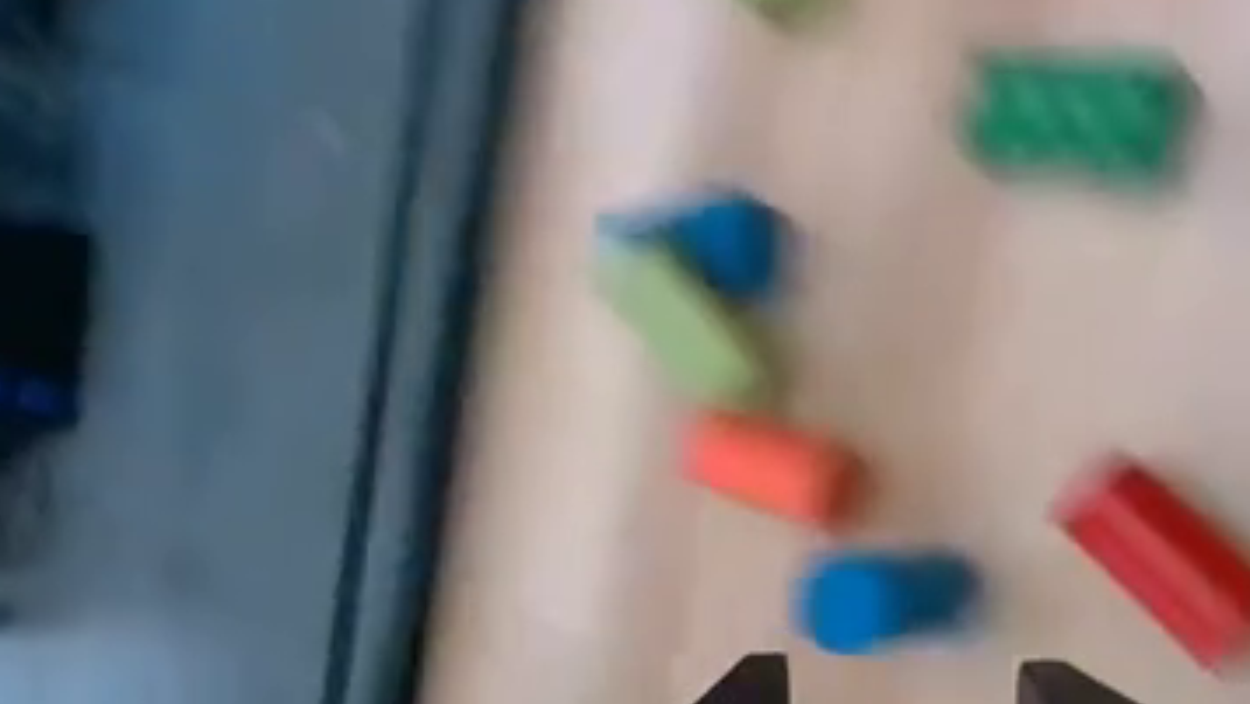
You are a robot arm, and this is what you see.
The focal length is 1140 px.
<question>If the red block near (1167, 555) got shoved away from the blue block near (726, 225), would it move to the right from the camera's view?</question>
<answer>Yes</answer>
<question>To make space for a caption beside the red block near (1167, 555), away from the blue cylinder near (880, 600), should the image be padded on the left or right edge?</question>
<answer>Right</answer>
